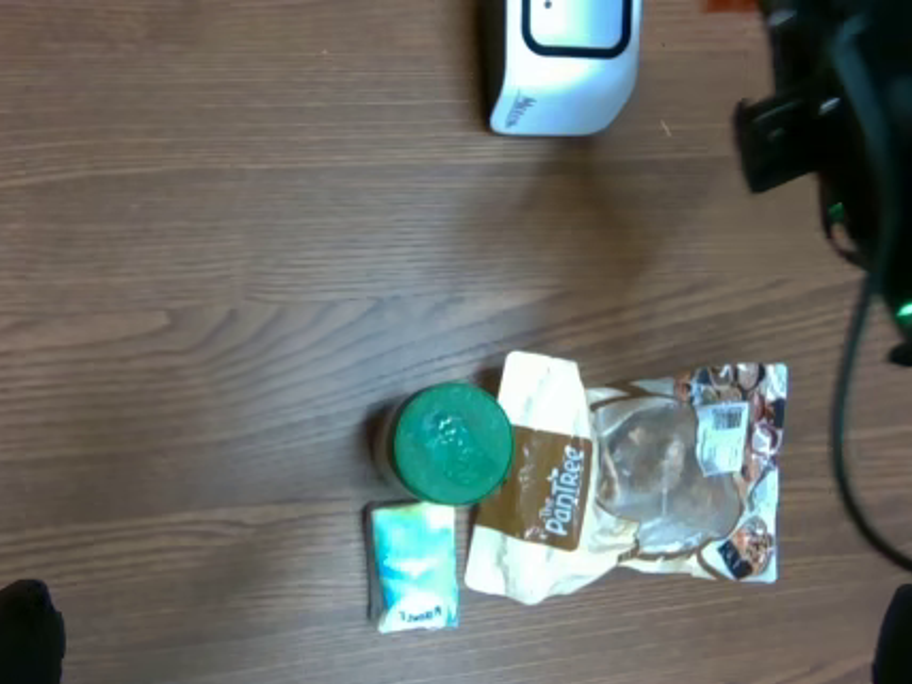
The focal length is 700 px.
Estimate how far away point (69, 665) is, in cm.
39.7
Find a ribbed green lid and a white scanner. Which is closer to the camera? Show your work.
Ribbed green lid: pixel (450, 433), depth ≈ 37.0 cm
White scanner: pixel (559, 43), depth ≈ 42.4 cm
Depths: 37.0 < 42.4
Closer to the camera: ribbed green lid
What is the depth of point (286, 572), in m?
0.427
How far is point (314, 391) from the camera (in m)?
0.441
